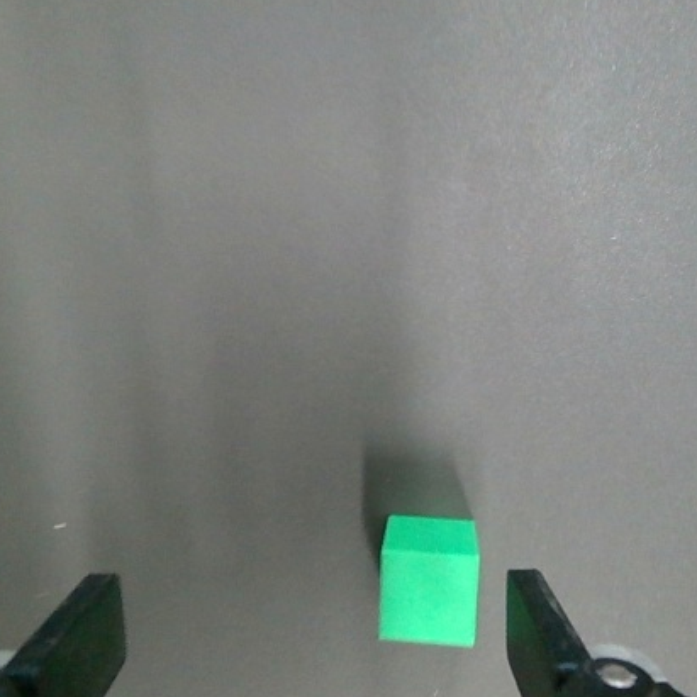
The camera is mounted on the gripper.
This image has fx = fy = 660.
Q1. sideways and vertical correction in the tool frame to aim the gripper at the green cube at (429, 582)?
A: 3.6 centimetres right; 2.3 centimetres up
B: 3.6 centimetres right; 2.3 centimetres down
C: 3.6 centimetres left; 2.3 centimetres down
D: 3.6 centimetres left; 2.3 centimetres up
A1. B

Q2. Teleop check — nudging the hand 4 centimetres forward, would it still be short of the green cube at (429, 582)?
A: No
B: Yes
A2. B

